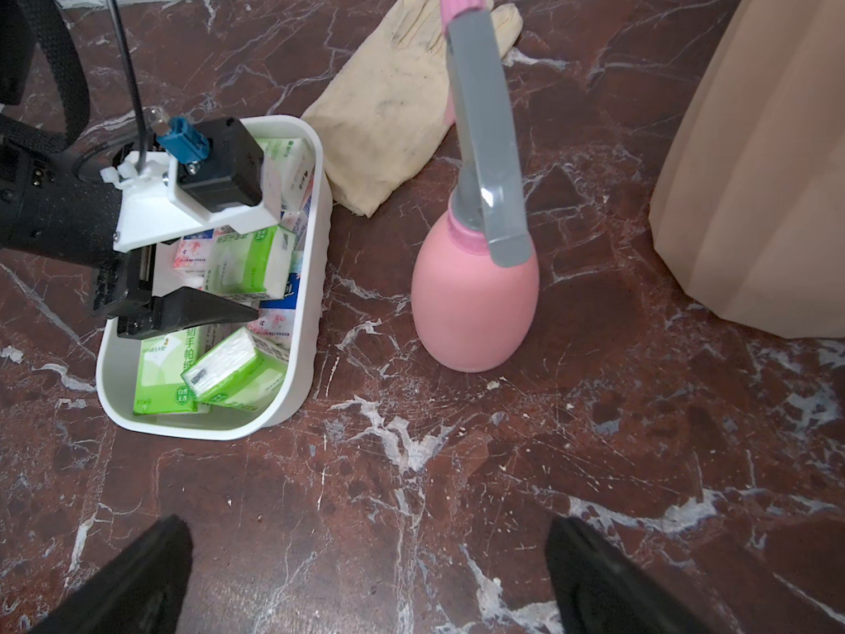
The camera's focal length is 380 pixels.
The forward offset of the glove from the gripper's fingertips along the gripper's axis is 34.8 centimeters.
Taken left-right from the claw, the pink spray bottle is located 5.3 centimeters right.
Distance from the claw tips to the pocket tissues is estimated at 17.9 centimeters.
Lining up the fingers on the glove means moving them 1.1 centimeters right and 9.0 centimeters up.
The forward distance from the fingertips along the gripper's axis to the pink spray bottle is 11.6 centimeters.
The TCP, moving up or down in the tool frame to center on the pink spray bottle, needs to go 0.5 centimeters up.
